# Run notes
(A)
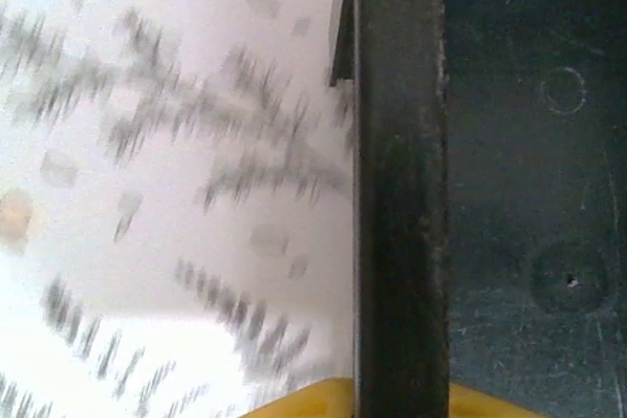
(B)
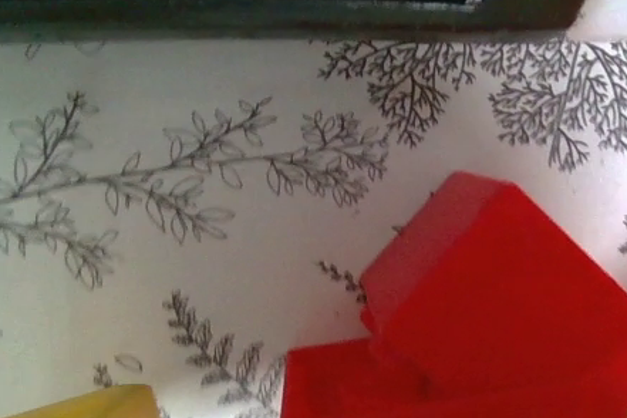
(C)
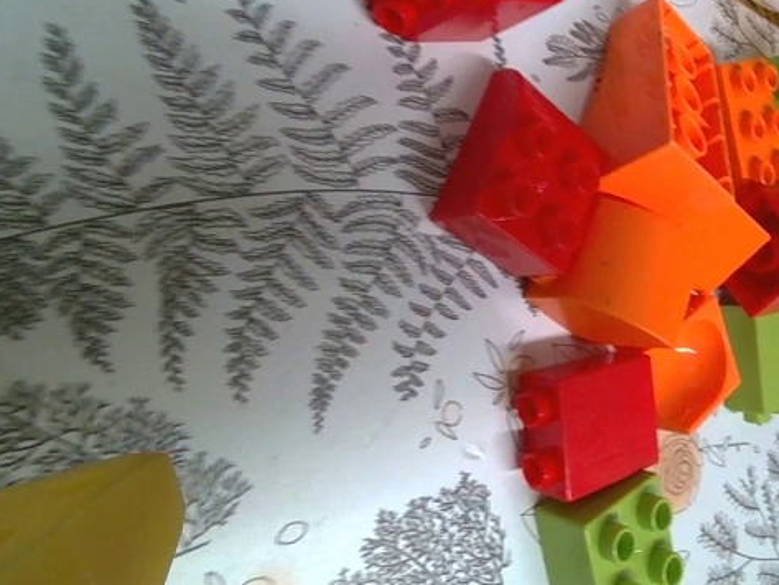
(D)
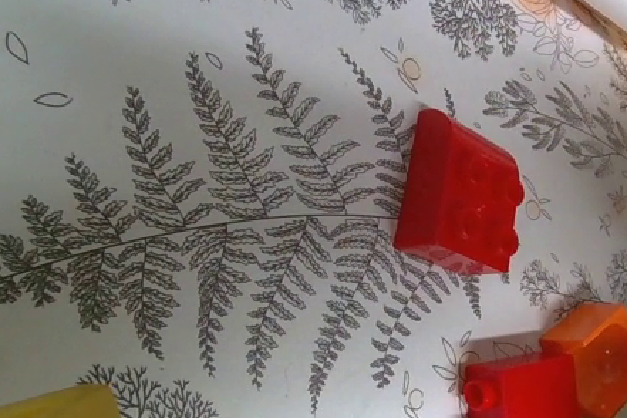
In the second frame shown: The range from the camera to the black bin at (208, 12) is 2.8 inches.
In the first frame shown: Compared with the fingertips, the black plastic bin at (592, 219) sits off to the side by 1.9 inches right.
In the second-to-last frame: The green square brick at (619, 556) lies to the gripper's right.
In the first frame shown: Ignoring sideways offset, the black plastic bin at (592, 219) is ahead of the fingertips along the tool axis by 2.0 inches.
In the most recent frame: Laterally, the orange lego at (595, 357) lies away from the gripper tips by 2.9 inches right.
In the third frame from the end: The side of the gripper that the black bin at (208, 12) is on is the left.
